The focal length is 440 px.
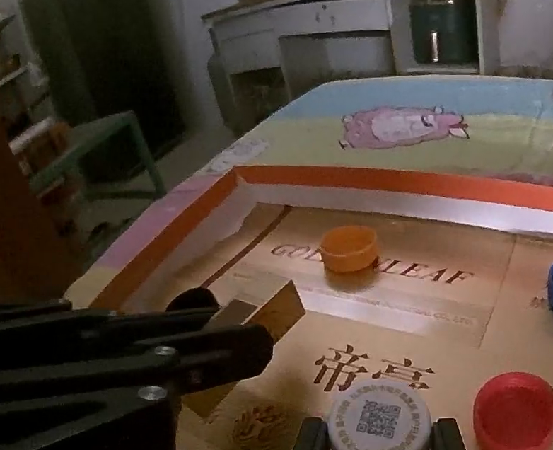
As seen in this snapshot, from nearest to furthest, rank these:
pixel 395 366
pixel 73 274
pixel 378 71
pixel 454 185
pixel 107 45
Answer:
1. pixel 395 366
2. pixel 454 185
3. pixel 73 274
4. pixel 378 71
5. pixel 107 45

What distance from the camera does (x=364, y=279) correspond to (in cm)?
21.1

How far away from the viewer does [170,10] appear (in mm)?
2529

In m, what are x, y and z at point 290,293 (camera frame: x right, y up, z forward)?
(0.006, -0.027, 0.168)

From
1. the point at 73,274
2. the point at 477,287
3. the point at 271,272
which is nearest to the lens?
the point at 477,287

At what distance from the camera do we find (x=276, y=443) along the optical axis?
15.1 cm

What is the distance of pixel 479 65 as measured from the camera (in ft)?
4.510

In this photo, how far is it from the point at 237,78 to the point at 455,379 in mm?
2080

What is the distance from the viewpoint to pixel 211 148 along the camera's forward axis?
98.11 inches

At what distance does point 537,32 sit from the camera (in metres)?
1.512

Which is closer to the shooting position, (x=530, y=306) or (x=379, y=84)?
(x=530, y=306)

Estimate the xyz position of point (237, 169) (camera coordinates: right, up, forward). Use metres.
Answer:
(-0.028, 0.039, 0.304)

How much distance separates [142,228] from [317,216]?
154mm

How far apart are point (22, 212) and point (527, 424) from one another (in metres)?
0.339

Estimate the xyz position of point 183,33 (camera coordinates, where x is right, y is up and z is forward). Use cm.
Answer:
(-65.3, 124.8, 261.5)

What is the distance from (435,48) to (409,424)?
167.1cm

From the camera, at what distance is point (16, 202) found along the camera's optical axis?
289 millimetres

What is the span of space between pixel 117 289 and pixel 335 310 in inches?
4.91

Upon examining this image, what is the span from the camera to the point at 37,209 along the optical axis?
30.6cm

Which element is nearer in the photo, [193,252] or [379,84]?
[193,252]

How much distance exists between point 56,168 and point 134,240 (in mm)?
1160

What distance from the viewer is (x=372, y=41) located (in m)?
1.773

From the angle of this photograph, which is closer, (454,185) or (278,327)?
(278,327)
